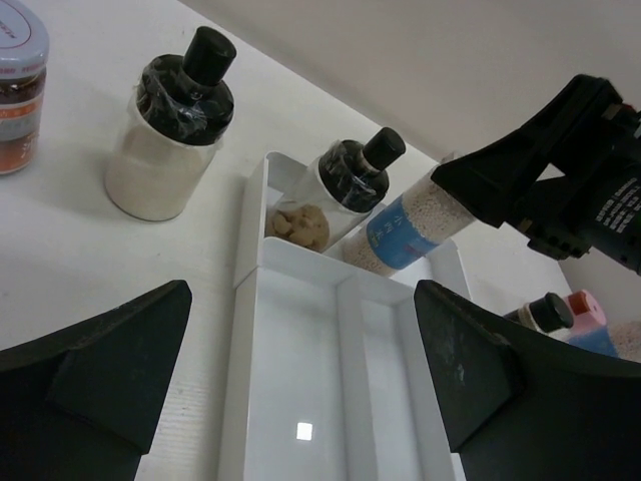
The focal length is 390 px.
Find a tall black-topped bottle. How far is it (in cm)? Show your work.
Pixel: (181, 105)
Edge pixels: (130, 104), (217, 141)
Size in pixels = √((217 − 130)² + (141 − 104)²) = 95 px
Actual size ≈ 5.6 cm
Distance from the camera = focal length × actual size ÷ size in pixels = 390 × 5.6 ÷ 95 = 23.0 cm
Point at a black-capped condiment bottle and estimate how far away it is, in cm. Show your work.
Pixel: (346, 180)
Edge pixels: (312, 165), (366, 215)
Size in pixels = √((366 − 312)² + (215 − 165)²) = 74 px
Actual size ≈ 6.0 cm
Distance from the camera = focal length × actual size ÷ size in pixels = 390 × 6.0 ÷ 74 = 31.6 cm
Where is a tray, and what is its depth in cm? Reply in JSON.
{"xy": [331, 400], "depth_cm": 30.9}
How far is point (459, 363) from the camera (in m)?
0.104
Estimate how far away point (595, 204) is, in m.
0.232
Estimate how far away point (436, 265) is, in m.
0.492
